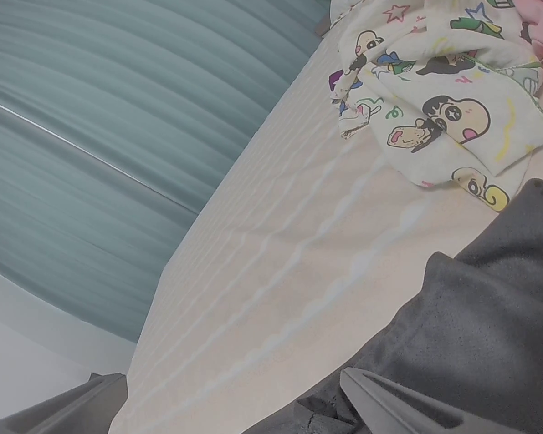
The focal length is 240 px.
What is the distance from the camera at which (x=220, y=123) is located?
1.403m

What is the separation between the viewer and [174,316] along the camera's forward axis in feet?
1.790

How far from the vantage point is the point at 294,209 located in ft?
1.090

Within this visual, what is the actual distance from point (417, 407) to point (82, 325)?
2.689 metres

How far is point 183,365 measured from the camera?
1.094 ft

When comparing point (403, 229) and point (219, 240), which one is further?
point (219, 240)

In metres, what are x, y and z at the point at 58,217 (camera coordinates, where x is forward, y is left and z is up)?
(1.339, 1.568, 0.063)

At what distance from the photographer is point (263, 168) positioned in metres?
0.602

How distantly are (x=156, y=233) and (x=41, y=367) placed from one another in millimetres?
1560

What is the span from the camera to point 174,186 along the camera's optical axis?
58.78 inches

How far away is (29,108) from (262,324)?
1.922 metres

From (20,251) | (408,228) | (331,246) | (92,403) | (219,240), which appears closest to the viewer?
(92,403)

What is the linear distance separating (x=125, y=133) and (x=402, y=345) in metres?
1.644

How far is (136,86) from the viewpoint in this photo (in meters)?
1.201

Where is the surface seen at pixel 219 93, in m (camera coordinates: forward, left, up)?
(1.332, 0.281, 0.745)

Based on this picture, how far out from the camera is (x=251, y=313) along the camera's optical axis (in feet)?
0.882

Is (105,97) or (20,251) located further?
(20,251)

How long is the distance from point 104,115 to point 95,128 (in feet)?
0.332

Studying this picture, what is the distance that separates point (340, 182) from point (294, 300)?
14.1 centimetres

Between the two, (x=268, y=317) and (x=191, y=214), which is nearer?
(x=268, y=317)

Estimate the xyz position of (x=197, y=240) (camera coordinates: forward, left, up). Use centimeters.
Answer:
(85.1, 27.3, -8.4)

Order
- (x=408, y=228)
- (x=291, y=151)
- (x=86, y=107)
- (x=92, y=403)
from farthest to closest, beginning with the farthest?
(x=86, y=107) → (x=291, y=151) → (x=408, y=228) → (x=92, y=403)

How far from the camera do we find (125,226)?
1.532 metres
